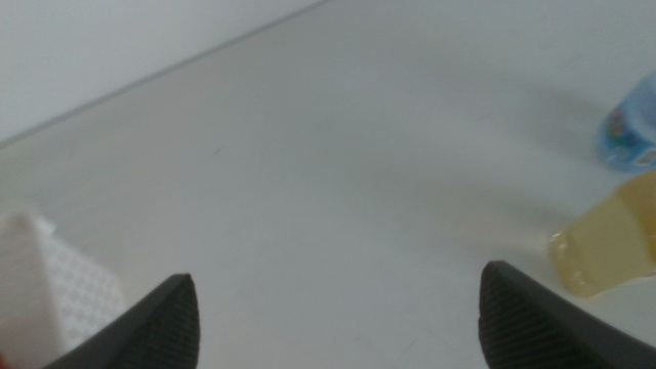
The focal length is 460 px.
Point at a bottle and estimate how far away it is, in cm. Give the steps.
Pixel: (602, 250)
Opposite edges: (598, 204), (632, 278)
Apparent size = √((632 - 598)² + (278 - 204)²) = 81 px
Physical size ≈ 6.2 cm
Depth = focal length · physical size / apparent size = 460 · 6.2 / 81 = 35.2 cm
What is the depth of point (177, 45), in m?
0.499
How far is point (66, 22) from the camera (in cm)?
41.0
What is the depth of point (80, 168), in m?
0.487
